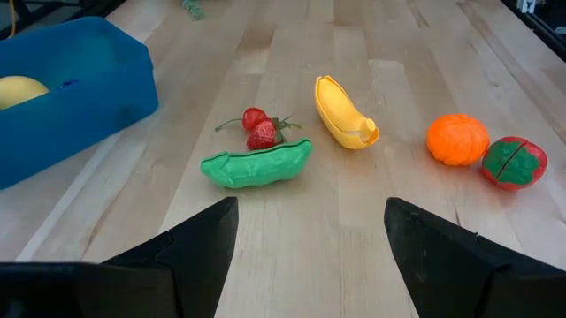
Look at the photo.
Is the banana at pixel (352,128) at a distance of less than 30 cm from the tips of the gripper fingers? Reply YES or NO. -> YES
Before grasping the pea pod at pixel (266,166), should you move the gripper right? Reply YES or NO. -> NO
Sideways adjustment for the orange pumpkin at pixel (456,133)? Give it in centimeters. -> About 13.7 cm to the right, I think.
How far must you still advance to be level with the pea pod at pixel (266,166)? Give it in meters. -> The pea pod at pixel (266,166): 0.118 m.
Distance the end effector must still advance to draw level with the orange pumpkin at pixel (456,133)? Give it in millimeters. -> 144 mm.
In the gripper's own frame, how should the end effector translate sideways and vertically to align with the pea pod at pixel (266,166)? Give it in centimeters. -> Go 2.6 cm to the left and 2.6 cm down.
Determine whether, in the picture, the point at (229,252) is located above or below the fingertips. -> In the picture, the point at (229,252) is below the fingertips.
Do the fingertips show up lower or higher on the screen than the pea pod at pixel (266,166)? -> The fingertips are lower in the frame.
